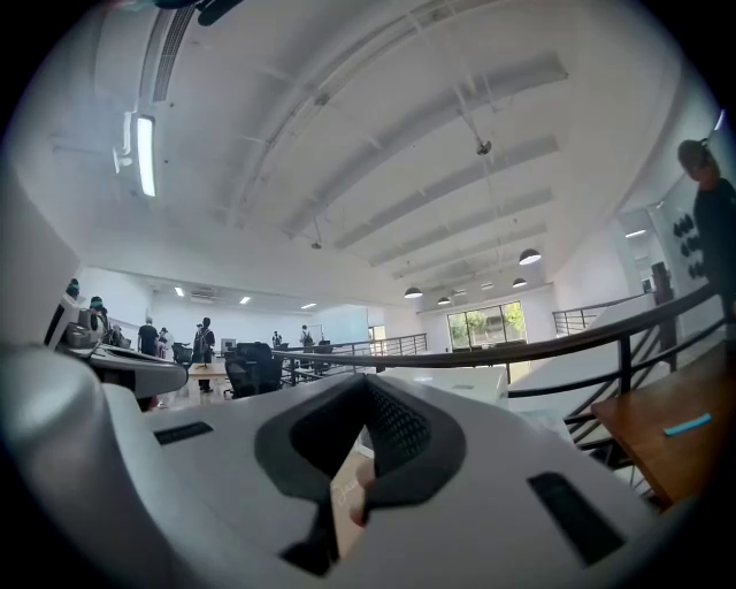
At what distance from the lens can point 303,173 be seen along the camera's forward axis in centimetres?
229.2

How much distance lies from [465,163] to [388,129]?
4.853 feet

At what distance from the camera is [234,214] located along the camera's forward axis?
2.527 m

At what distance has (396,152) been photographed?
1963 mm

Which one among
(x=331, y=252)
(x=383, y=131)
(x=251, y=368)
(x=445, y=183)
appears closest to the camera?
(x=251, y=368)

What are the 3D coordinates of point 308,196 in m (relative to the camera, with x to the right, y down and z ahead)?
(-1.062, -1.675, 2.786)

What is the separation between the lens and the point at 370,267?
5509 mm

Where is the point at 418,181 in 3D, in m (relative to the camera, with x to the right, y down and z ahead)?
(0.888, -1.942, 2.737)

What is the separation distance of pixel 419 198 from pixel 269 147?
8.841 ft

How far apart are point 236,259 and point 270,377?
293.1 cm

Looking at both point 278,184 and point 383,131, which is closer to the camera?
point 383,131

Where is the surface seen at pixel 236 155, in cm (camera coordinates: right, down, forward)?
(-183.3, -186.5, 168.9)

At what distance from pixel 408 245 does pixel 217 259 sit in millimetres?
4642

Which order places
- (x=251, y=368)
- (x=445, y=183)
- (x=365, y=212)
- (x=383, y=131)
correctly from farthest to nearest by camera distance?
1. (x=365, y=212)
2. (x=445, y=183)
3. (x=383, y=131)
4. (x=251, y=368)

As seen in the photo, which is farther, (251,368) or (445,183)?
(445,183)

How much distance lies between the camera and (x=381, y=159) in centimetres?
210.2

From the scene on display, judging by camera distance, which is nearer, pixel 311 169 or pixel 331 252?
pixel 311 169

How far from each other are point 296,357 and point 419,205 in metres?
3.323

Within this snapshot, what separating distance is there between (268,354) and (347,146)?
268.5 cm

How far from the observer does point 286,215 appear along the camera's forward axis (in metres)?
3.180

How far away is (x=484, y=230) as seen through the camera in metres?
3.901

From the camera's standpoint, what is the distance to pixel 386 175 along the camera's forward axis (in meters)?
2.575

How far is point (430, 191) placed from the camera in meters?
2.974
